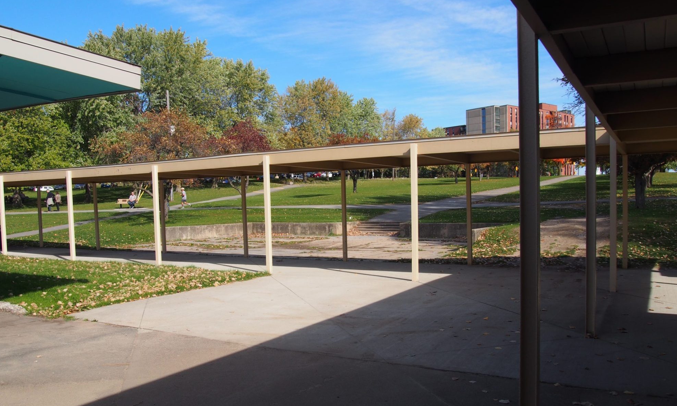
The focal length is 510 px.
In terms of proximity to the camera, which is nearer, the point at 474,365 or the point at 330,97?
the point at 474,365

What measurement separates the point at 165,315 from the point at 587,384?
6.45m

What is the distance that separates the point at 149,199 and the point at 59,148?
30.2ft

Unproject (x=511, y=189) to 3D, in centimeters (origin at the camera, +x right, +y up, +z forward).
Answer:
(1492, 118, 4435)

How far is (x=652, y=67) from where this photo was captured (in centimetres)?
482

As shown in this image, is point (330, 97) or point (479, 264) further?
point (330, 97)

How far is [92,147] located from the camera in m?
32.5

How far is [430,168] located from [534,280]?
73791 millimetres

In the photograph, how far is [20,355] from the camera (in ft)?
21.5

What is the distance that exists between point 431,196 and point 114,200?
2833 centimetres

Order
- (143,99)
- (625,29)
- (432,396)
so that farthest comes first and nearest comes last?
(143,99)
(432,396)
(625,29)

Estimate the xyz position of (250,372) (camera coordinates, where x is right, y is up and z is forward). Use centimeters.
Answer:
(-98, -189, 573)

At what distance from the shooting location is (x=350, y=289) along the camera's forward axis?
35.1ft

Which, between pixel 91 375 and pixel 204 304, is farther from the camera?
pixel 204 304

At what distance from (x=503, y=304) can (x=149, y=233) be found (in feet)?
66.0

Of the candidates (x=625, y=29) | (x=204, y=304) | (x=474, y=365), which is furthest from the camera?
(x=204, y=304)

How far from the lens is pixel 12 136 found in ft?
122

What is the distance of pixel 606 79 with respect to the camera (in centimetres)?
487

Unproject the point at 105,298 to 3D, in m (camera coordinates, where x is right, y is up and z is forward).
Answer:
(-4.52, -1.85, 10.00)

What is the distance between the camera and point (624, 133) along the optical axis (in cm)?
840

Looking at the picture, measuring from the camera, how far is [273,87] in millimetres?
60391

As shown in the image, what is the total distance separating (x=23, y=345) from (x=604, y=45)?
307 inches

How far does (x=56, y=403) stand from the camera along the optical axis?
4965 millimetres
